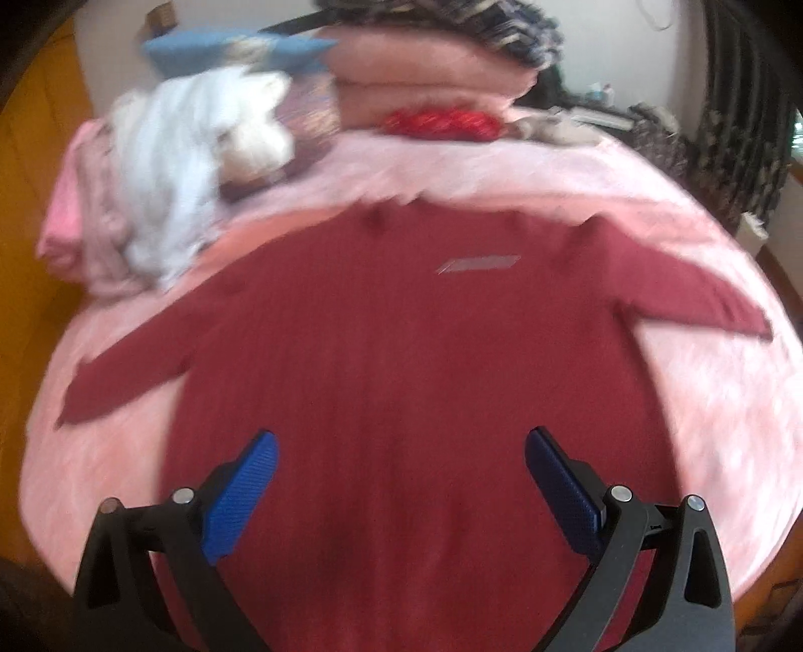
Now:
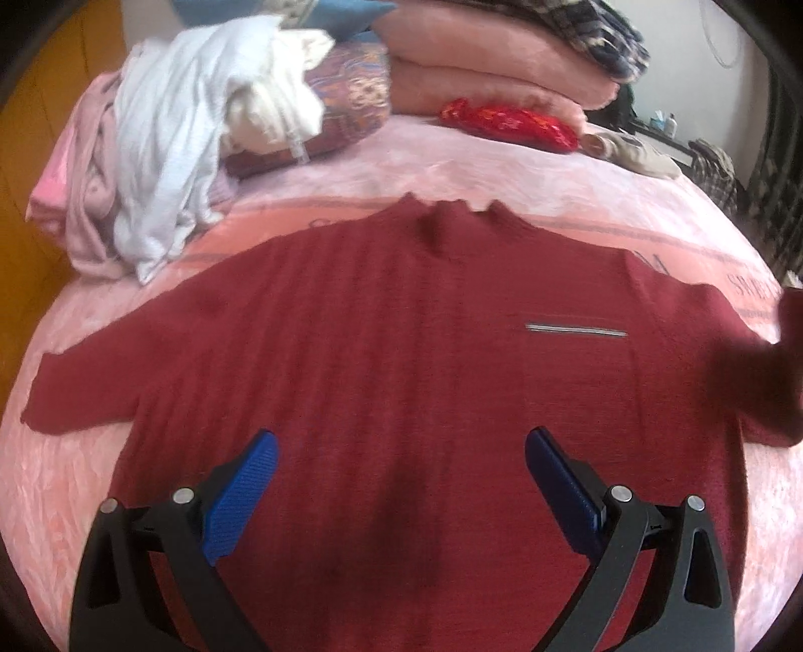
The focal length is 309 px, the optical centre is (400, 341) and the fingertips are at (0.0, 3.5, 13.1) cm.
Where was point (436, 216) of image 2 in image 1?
[382, 212]
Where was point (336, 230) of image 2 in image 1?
[311, 229]
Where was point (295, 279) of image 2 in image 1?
[281, 277]
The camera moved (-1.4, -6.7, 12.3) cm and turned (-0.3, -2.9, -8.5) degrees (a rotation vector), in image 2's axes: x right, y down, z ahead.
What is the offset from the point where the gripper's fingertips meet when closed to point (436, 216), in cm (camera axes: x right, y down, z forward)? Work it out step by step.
Same point in image 1: (382, 212)
Lens distortion: too large to triangulate
Depth by eye ~ 26.9 cm
Right of the camera ~ 3.3 cm
Down from the camera ~ -11.5 cm
From the fingertips = (right, down, depth) - fingertips = (3.3, -11.5, 26.9) - (0.0, 3.5, 13.1) = (3.3, -15.0, 13.8) cm
Is that point where the fingertips would close? no
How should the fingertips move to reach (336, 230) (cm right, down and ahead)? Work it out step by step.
Same point in image 1: (311, 229)
Lens distortion: too large to triangulate
Depth by eye ~ 28.3 cm
Right of the camera ~ -6.2 cm
Down from the camera ~ -10.8 cm
From the fingertips = (right, down, depth) - fingertips = (-6.2, -10.8, 28.3) - (0.0, 3.5, 13.1) = (-6.2, -14.3, 15.2) cm
Is that point where the fingertips would close? no
